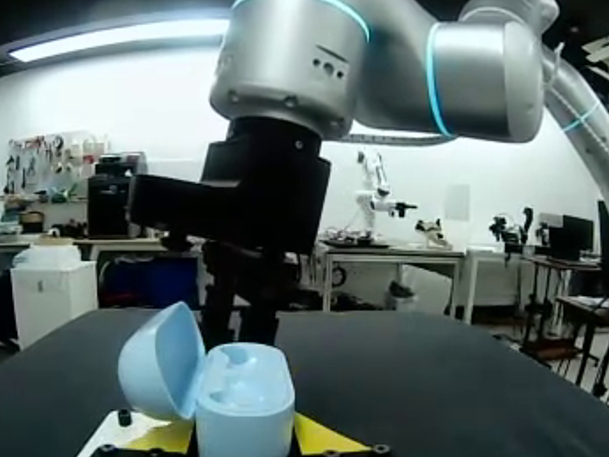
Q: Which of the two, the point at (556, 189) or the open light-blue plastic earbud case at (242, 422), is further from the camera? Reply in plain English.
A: Out of the point at (556, 189) and the open light-blue plastic earbud case at (242, 422), the one further from the camera is the point at (556, 189).
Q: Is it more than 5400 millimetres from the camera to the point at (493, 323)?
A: No.
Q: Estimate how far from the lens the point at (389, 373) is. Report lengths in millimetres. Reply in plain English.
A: The point at (389, 373) is at a depth of 403 millimetres.
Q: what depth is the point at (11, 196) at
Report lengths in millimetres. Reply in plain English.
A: Along the camera's viewing axis, the point at (11, 196) is 2719 millimetres out.
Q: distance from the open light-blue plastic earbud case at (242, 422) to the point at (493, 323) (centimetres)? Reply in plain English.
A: Measured point to point, the open light-blue plastic earbud case at (242, 422) and the point at (493, 323) are 374.8 centimetres apart.
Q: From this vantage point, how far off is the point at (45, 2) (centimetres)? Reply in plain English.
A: The depth of the point at (45, 2) is 226.4 centimetres.
